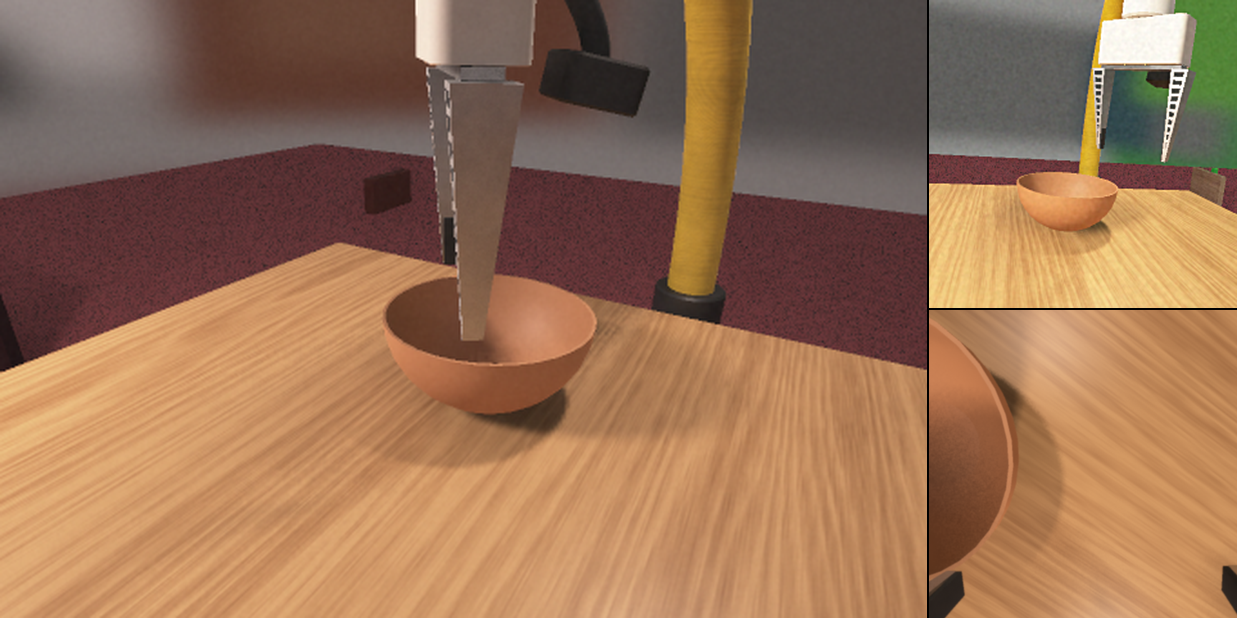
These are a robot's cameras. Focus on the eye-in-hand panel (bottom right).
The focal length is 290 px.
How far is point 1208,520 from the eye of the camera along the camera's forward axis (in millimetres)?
272

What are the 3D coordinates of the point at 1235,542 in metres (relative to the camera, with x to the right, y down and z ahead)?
(0.153, 0.079, 0.271)

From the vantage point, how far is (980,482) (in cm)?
28.5

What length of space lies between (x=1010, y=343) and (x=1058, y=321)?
4.7 cm

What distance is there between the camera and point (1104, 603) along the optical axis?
0.296 meters

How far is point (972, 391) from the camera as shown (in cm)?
26.6

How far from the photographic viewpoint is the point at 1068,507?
0.940 feet

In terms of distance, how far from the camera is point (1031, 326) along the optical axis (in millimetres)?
268

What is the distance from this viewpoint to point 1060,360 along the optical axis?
26.9cm

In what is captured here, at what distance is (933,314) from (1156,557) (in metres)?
0.304

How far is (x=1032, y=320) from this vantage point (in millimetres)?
267

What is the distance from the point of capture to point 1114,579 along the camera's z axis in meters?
0.291

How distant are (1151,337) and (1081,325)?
0.205ft

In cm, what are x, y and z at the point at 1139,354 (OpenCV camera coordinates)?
(5.1, -9.7, 26.0)

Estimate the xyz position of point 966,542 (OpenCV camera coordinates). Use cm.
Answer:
(-9.4, 6.5, 24.6)
